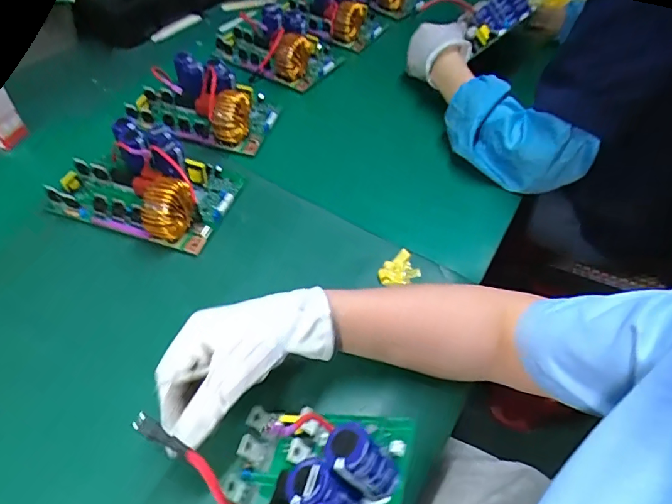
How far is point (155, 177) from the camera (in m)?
0.517
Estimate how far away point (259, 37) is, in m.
0.748
